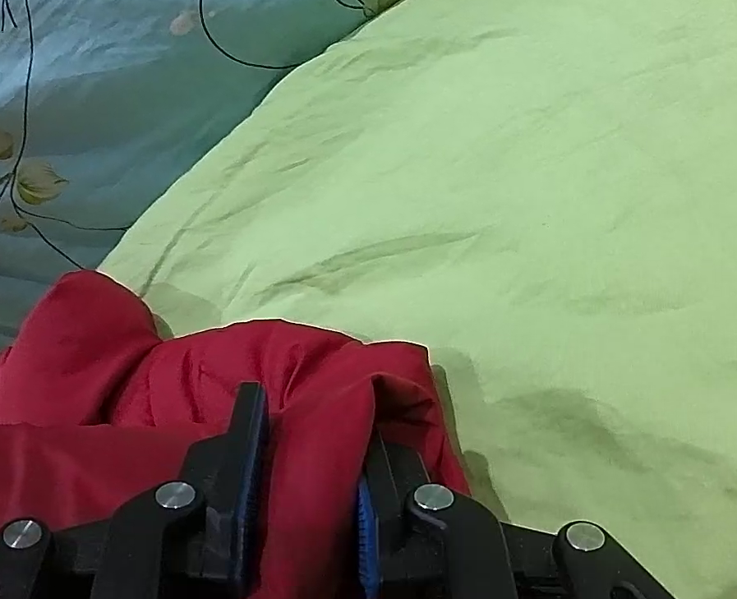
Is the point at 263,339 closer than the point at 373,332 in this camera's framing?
Yes

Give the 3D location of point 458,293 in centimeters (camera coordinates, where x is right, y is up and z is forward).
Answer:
(3.0, 0.2, 16.9)

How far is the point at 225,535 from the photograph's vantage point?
7.2cm

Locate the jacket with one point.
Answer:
(96, 429)

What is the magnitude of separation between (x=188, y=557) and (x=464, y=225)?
0.472 feet

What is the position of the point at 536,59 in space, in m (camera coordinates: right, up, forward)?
(0.078, 0.103, 0.197)

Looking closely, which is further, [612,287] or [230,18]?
[230,18]

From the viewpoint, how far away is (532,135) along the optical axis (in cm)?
18.1

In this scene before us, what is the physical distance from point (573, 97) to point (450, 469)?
149 millimetres

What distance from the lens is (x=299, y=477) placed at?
3.40 inches

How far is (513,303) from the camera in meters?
0.156

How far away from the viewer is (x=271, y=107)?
0.855 feet

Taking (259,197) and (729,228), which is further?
(259,197)

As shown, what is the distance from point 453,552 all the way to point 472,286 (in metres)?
0.110

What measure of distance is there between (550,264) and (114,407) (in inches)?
7.41

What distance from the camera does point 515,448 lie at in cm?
13.8

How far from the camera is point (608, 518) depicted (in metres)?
0.114

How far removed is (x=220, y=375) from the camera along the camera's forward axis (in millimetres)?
174
